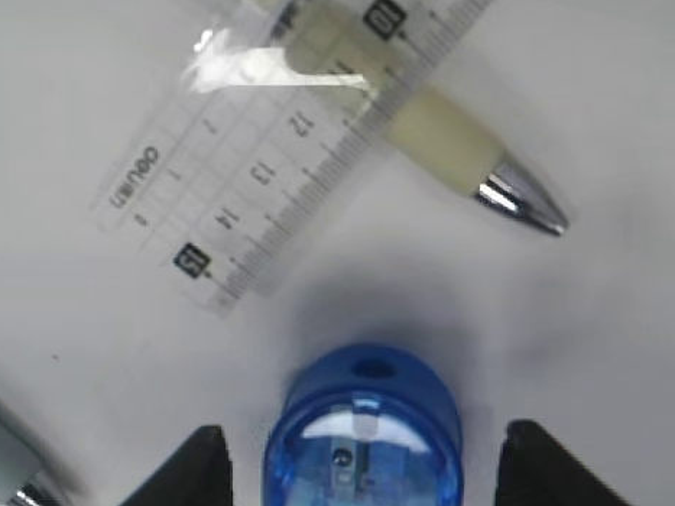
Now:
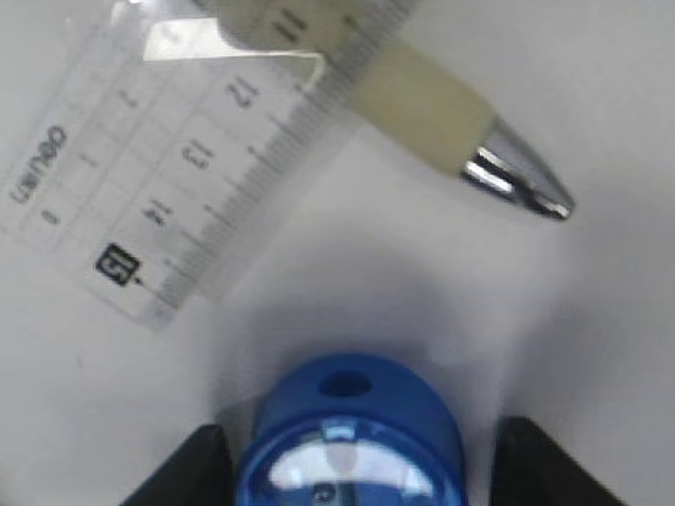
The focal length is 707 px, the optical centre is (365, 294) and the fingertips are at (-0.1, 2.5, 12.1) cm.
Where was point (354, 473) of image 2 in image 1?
[374, 440]
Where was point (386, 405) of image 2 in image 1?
[406, 388]
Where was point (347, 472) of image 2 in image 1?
[368, 438]
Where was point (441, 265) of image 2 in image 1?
[456, 271]
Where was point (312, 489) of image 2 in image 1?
[334, 453]
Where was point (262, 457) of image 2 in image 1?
[301, 419]
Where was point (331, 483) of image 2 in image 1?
[350, 450]
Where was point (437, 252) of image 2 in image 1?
[453, 260]
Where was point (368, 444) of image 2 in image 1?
[388, 418]
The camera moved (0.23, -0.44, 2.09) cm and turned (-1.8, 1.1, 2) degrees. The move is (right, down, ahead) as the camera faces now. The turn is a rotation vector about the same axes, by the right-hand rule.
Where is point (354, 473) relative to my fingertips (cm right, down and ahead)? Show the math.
Same point in image 1: (374, 440)
Lens distortion: small
Corrected for the turn = (374, 440) rotated by (1.8, -1.1, -2) degrees = (365, 417)
Shift in y = 417 - 473 = -56 px
Pixels from centre = 417 - 294 = 123 px
Depth = (focal length · move down - pixels from centre · move ahead) / shift = (707 · (-0.44) - 123 · 2.09) / (-56) = (-311.08 - 257.07) / (-56) = -568.15 / (-56) = 10.1 cm
Right of the camera = (x - centre x) · depth / focal length = (354 - 365) · 10.1 / 707 = -0.2 cm
Down from the camera = (y - centre y) · depth / focal length = (473 - 294) · 10.1 / 707 = 2.6 cm
From the fingertips = (right, down, depth) - fingertips = (-0.2, 2.6, 10.1) - (-0.1, 2.5, 12.1) = (-0.1, 0.1, -2.0) cm
Would closing now pinch that exact spot? yes
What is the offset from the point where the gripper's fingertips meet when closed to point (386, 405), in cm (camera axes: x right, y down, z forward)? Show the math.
Same point in image 1: (406, 388)
Lens distortion: small
Corrected for the turn = (406, 388) rotated by (1.8, -1.1, -2) degrees = (395, 364)
Shift in y = 364 - 405 = -41 px
Pixels from centre = 364 - 294 = 70 px
Depth = (focal length · move down - pixels from centre · move ahead) / shift = (707 · (-0.44) - 70 · 2.09) / (-41) = (-311.08 - 146.3) / (-41) = -457.38 / (-41) = 11.2 cm
Right of the camera = (x - centre x) · depth / focal length = (386 - 365) · 11.2 / 707 = 0.3 cm
Down from the camera = (y - centre y) · depth / focal length = (405 - 294) · 11.2 / 707 = 1.8 cm
From the fingertips = (right, down, depth) - fingertips = (0.3, 1.8, 11.2) - (-0.1, 2.5, 12.1) = (0.4, -0.7, -0.9) cm
Would closing now pinch that exact spot? maybe
